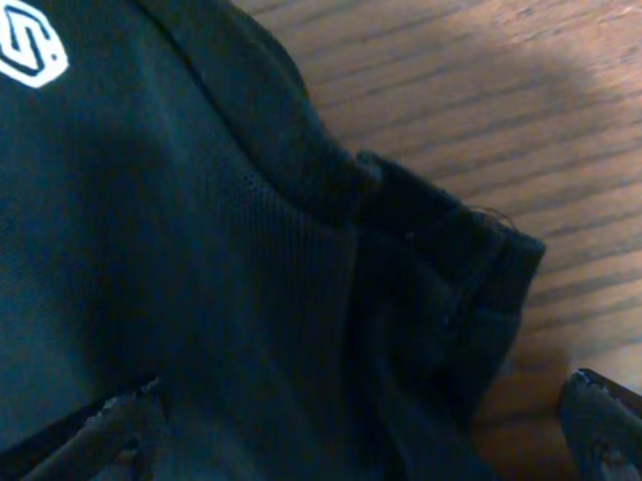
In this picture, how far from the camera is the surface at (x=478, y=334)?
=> 9.2 centimetres from the camera.
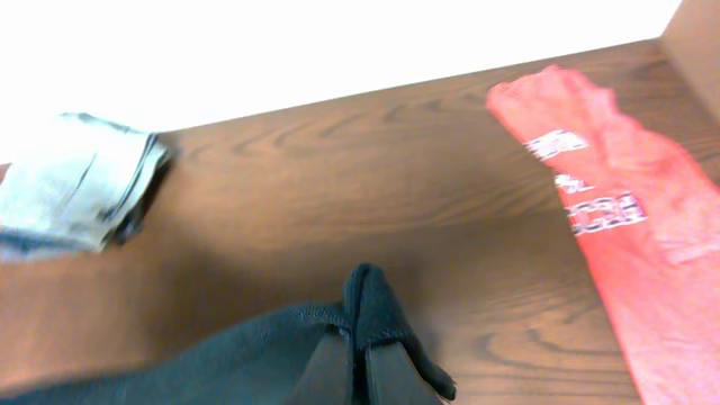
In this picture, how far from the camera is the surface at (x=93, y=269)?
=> 70.9 centimetres from the camera.
